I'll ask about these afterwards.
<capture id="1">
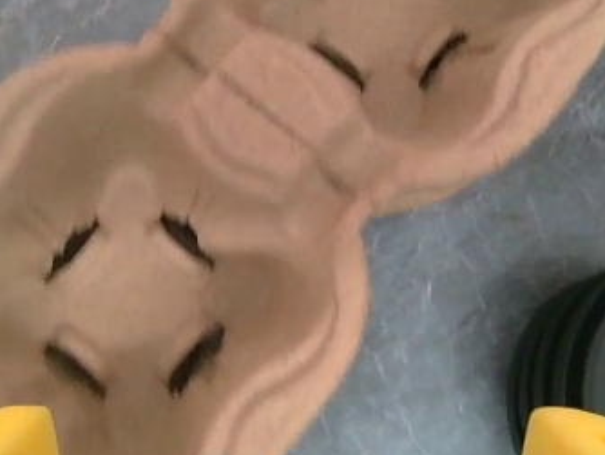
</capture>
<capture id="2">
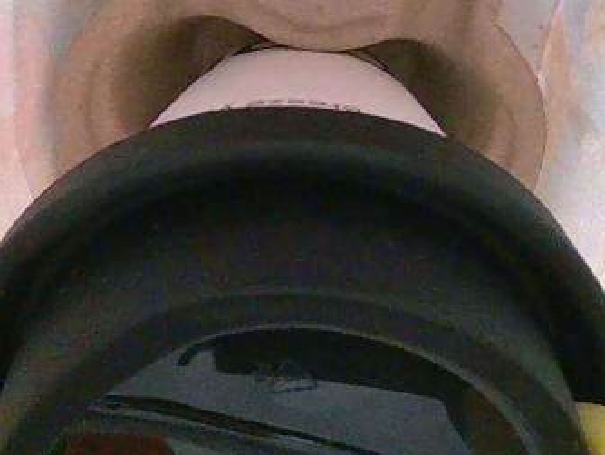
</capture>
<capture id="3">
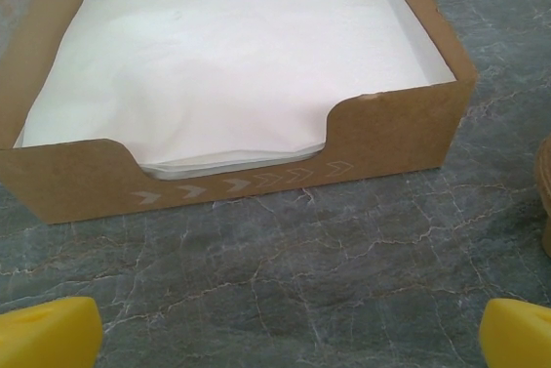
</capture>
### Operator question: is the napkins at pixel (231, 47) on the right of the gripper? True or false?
false

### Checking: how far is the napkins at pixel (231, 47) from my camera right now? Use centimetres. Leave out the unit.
20.9

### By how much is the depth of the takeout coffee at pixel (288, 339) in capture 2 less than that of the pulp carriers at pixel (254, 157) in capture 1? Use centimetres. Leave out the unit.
9.4

